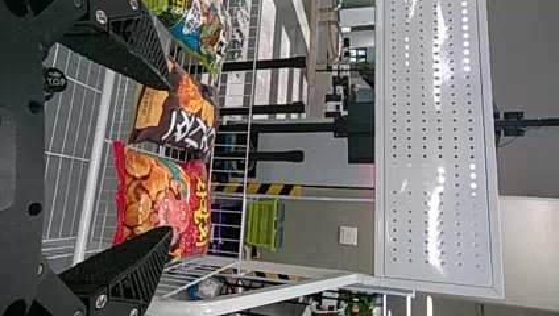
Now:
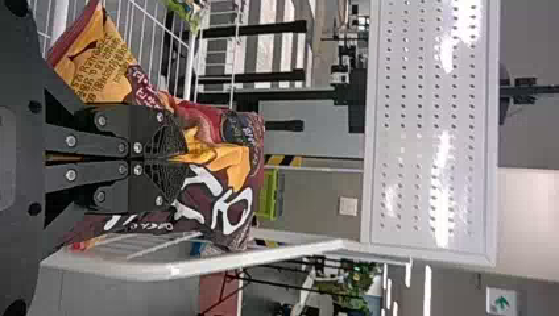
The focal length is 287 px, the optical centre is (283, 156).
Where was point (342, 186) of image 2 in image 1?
[341, 215]
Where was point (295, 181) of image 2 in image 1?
[295, 210]
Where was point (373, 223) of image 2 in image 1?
[386, 257]
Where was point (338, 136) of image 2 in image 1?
[337, 166]
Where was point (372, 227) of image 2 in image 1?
[385, 261]
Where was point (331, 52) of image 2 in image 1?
[325, 82]
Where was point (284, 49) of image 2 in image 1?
[280, 82]
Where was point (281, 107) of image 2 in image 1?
[280, 137]
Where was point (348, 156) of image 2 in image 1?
[348, 185]
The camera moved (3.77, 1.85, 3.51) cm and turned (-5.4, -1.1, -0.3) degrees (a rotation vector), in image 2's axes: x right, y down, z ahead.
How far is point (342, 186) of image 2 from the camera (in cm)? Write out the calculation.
In image 1: (341, 215)
Lens distortion: small
Without the rotation = (341, 215) rotated by (5.4, 1.1, 0.3) degrees = (346, 188)
Shift in x = 346 - 342 = 4 px, too small to triangulate
Depth by eye ~ 210.5 cm
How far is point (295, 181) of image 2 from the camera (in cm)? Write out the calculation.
In image 1: (295, 210)
Lens distortion: small
Without the rotation = (295, 210) rotated by (5.4, 1.1, 0.3) degrees = (300, 183)
Shift in x = 300 - 295 = 5 px, too small to triangulate
Depth by eye ~ 221.6 cm
